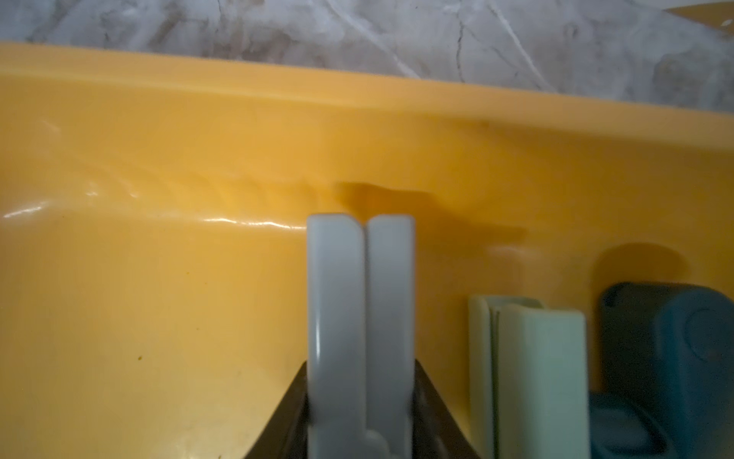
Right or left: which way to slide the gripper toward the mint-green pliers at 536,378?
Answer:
Easy: right.
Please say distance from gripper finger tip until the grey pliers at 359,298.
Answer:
Roughly 4.1 cm.
